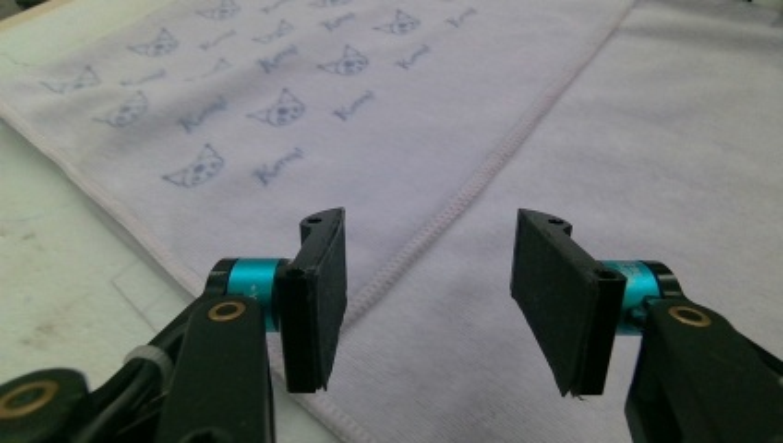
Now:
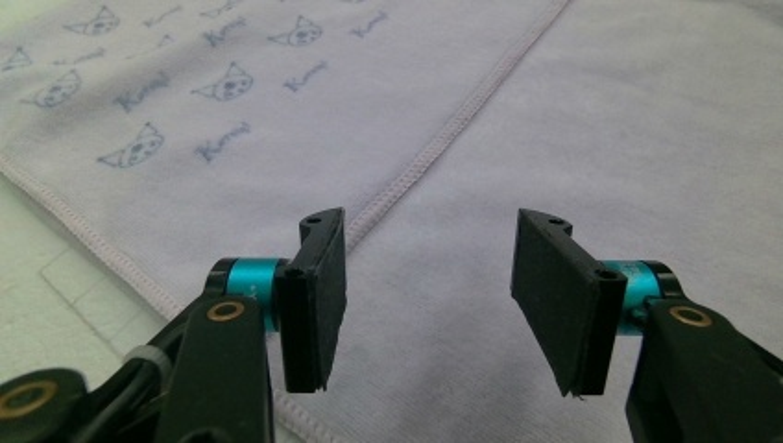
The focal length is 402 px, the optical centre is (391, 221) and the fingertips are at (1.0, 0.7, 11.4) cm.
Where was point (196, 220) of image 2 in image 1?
[255, 241]
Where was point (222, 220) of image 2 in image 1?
[279, 242]
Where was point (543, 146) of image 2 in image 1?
[579, 185]
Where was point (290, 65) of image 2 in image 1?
[339, 94]
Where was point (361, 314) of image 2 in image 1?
[409, 338]
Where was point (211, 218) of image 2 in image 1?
[269, 239]
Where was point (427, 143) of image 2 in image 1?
[469, 177]
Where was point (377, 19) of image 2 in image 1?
[420, 52]
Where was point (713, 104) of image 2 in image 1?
[743, 150]
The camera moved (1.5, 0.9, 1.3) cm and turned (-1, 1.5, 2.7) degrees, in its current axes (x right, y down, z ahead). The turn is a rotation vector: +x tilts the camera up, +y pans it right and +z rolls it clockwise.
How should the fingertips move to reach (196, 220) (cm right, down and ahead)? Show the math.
In image 1: (255, 241)
Lens distortion: small
Corrected for the turn = (255, 241) rotated by (1, -1.5, -2.7) degrees = (244, 241)
Shift in x = 244 - 196 = 48 px
Pixels from centre = 244 - 391 = -147 px
Depth = (focal length * move right - pixels from centre * move ahead) / shift = (402 * 1.5 - (-147) * 1.3) / 48 = (603 - (-191.1)) / 48 = 794.1 / 48 = 16.5 cm
Right of the camera = (x - centre x) * depth / focal length = (196 - 391) * 16.5 / 402 = -8.0 cm
Down from the camera = (y - centre y) * depth / focal length = (220 - 221) * 16.5 / 402 = 0.0 cm
Offset = (right, down, depth) - fingertips = (-8.0, 0.0, 16.5) - (1.0, 0.7, 11.4) = (-9.0, -0.7, 5.1) cm
If I closed now, would that point be between the fingertips? no
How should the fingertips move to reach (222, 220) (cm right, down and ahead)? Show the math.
In image 1: (279, 242)
Lens distortion: small
Corrected for the turn = (279, 242) rotated by (1, -1.5, -2.7) degrees = (269, 241)
Shift in x = 269 - 222 = 47 px
Pixels from centre = 269 - 391 = -122 px
Depth = (focal length * move right - pixels from centre * move ahead) / shift = (402 * 1.5 - (-122) * 1.3) / 47 = (603 - (-158.6)) / 47 = 761.6 / 47 = 16.2 cm
Right of the camera = (x - centre x) * depth / focal length = (222 - 391) * 16.2 / 402 = -6.8 cm
Down from the camera = (y - centre y) * depth / focal length = (220 - 221) * 16.2 / 402 = 0.0 cm
Offset = (right, down, depth) - fingertips = (-6.8, 0.0, 16.2) - (1.0, 0.7, 11.4) = (-7.8, -0.7, 4.8) cm
If I closed now, would that point be between the fingertips? no
